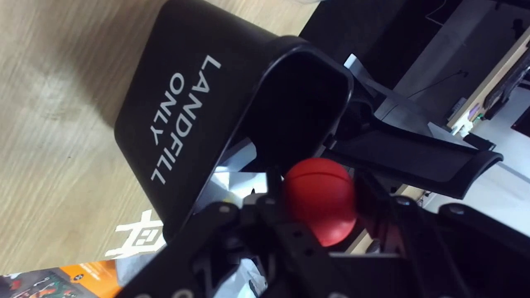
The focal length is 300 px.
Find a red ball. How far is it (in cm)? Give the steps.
Pixel: (319, 191)
Opposite edges: (293, 166), (353, 226)
Apparent span = √((353 - 293)² + (226 - 166)²) = 85 px
True span ≈ 4.2 cm
Distance from the camera = focal length × true span / apparent span = 300 × 4.2 / 85 = 14.8 cm
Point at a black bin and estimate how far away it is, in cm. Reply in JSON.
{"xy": [230, 81], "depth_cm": 20.2}
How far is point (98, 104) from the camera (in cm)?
30.0
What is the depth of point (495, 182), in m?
2.03
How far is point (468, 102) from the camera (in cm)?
156.0
